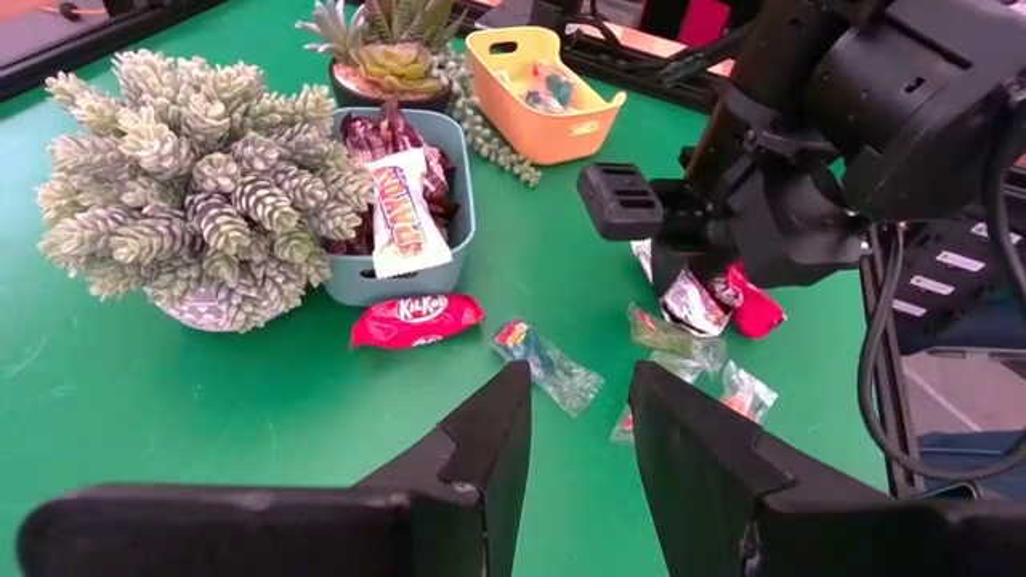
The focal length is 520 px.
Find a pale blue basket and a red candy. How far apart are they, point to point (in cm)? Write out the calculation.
Pale blue basket: at (355, 287), depth: about 31.5 cm
Red candy: at (404, 322), depth: about 31.1 cm
Offset across the image: about 3.8 cm
Depth offset = 31.5 - 31.1 = 0.4 cm
Total distance = sqrt(offset across the image^2 + depth offset^2) = sqrt(3.8^2 + 0.4^2) = 3.8 cm
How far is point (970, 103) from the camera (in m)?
0.17
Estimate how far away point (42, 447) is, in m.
0.26
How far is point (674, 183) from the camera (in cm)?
31.1
